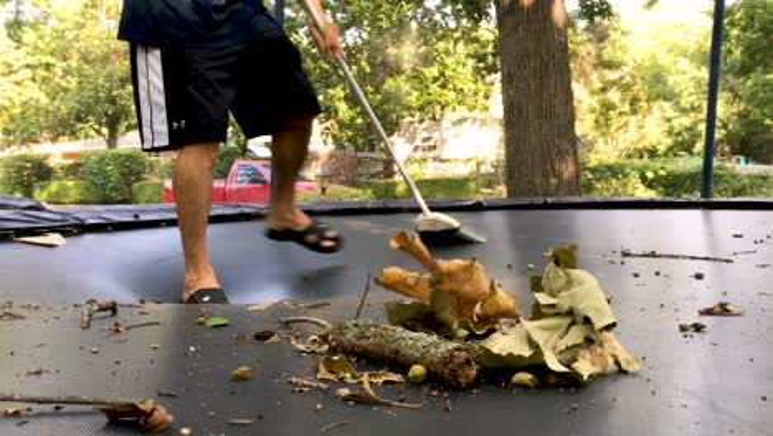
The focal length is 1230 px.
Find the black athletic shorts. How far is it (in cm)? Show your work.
Location: (217, 91)
Opposite edges: (134, 101), (308, 81)
Span in pixels = sqrt((308 - 134)^2 + (101 - 81)^2) = 175 px
True span ≈ 47.0 cm
Distance from the camera = focal length * true span / span in pixels = 1230 * 47.0 / 175 = 330.3 cm
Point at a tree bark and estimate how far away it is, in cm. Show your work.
Location: (407, 349)
Opposite edges: (329, 329), (476, 369)
Span in pixels = sqrt((476 - 329)^2 + (369 - 329)^2) = 152 px
True span ≈ 28.7 cm
Distance from the camera = focal length * true span / span in pixels = 1230 * 28.7 / 152 = 232.2 cm
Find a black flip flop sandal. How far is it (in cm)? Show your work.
Location: (306, 232)
Opposite edges: (266, 232), (342, 241)
Span in pixels = sqrt((342 - 266)^2 + (241 - 232)^2) = 77 px
True span ≈ 23.0 cm
Distance from the camera = focal length * true span / span in pixels = 1230 * 23.0 / 77 = 367.4 cm
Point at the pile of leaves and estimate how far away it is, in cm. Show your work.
Location: (499, 316)
Opposite edges: (377, 279), (638, 362)
Span in pixels = sqrt((638 - 377)^2 + (362 - 279)^2) = 274 px
True span ≈ 52.3 cm
Distance from the camera = focal length * true span / span in pixels = 1230 * 52.3 / 274 = 234.8 cm
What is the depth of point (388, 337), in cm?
237.0
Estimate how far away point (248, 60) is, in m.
3.511
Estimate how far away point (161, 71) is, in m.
3.304
